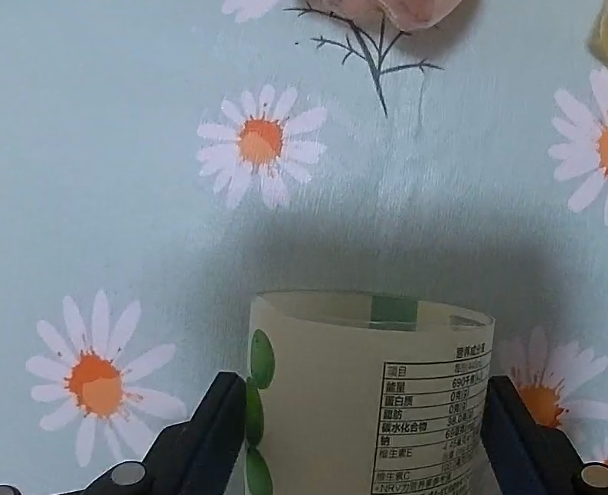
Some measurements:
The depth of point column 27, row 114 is 0.149m.
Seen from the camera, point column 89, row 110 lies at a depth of 0.148m.
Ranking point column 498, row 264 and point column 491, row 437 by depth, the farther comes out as point column 498, row 264.
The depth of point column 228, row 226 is 0.147m.
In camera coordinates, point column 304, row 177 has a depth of 0.146m.
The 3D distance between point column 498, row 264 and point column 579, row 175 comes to 0.045m.
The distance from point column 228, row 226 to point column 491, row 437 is 0.097m.
